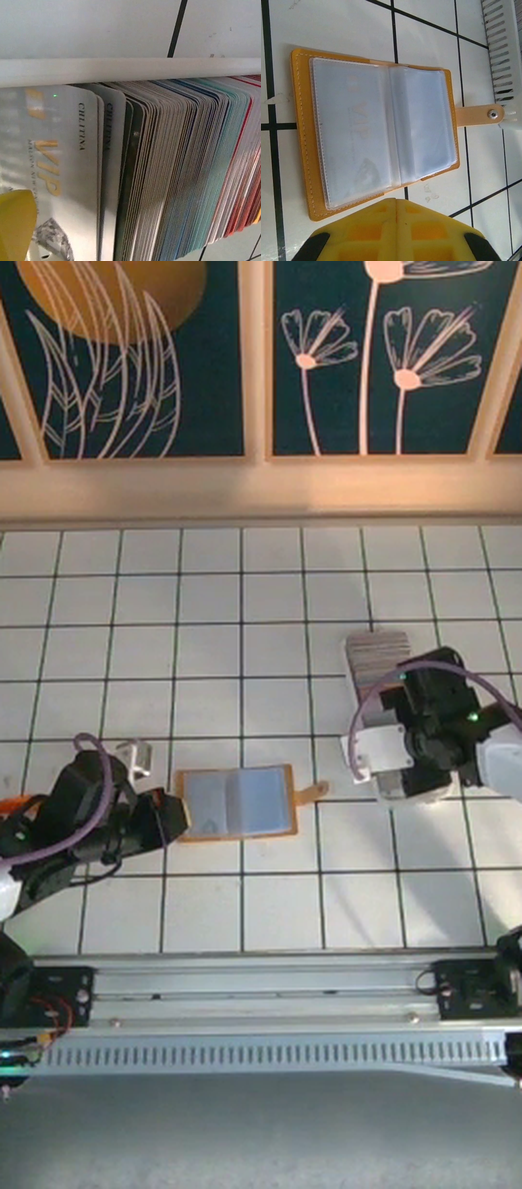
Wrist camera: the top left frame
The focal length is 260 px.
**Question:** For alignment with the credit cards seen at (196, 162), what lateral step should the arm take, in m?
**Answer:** Should be 0.02 meters to the right.

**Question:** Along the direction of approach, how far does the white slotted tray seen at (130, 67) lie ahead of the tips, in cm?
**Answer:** Around 2 centimeters to go.

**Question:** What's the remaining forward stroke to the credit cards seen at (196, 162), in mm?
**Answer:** Roughly 13 millimeters.

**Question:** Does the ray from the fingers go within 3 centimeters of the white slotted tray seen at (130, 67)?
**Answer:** no

